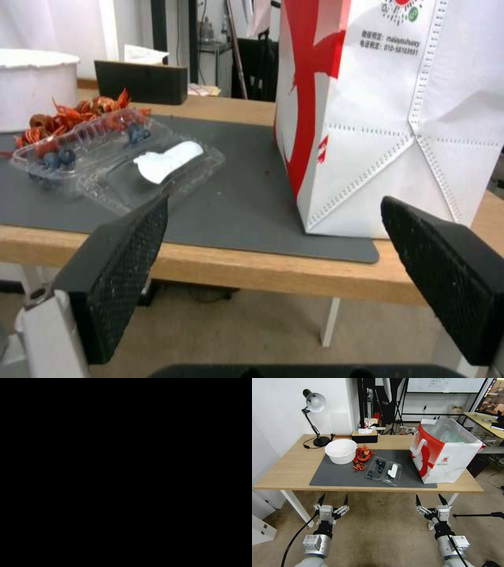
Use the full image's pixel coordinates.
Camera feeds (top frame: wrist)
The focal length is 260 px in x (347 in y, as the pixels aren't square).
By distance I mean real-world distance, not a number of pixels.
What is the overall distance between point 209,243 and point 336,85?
7.02 inches

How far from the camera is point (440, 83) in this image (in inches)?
10.11

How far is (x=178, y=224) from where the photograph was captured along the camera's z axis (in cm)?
29.7

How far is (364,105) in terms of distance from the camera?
0.261m

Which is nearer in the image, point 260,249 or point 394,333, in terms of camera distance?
point 260,249

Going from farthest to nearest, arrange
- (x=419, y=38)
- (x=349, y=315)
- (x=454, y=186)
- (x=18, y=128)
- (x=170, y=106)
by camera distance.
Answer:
(x=349, y=315), (x=170, y=106), (x=18, y=128), (x=454, y=186), (x=419, y=38)

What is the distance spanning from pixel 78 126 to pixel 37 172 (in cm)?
12.5

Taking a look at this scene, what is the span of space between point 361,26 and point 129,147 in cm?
39.4

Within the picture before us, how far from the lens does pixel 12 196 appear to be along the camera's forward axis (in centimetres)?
31.5

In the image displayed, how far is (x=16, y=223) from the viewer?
0.277m

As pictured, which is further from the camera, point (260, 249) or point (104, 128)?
point (104, 128)

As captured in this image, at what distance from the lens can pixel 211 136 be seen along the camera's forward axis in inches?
21.28

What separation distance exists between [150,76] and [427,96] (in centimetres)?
64.8

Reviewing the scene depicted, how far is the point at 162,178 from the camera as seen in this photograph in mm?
367

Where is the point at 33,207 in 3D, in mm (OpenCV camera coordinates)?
(-263, 17, 302)

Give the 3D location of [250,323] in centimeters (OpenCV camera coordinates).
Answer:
(-1.2, 47.1, 117.7)

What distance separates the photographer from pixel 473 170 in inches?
11.60

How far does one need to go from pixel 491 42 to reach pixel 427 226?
0.254m

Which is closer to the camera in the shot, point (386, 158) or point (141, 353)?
point (386, 158)

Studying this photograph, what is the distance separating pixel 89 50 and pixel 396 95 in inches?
37.36

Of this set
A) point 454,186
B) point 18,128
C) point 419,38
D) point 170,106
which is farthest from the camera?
point 170,106

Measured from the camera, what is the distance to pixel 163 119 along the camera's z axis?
60.7 cm

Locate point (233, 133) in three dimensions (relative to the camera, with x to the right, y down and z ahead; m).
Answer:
(-0.044, -0.094, 0.573)
